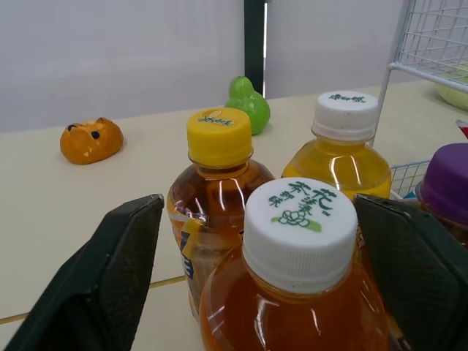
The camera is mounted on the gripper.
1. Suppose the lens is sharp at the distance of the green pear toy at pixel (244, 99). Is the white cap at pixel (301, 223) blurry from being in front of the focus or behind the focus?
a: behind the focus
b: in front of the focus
b: in front of the focus
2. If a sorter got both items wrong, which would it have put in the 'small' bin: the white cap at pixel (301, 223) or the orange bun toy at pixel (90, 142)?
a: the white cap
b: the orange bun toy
b: the orange bun toy
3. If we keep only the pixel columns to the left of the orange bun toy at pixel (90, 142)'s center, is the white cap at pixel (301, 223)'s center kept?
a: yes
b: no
b: no
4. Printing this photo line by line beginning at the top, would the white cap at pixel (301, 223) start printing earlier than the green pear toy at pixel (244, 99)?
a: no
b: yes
a: no
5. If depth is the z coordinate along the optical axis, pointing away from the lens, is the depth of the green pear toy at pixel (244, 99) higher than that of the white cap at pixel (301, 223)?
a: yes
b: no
a: yes
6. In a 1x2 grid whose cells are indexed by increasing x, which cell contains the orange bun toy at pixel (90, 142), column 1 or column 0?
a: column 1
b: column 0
b: column 0
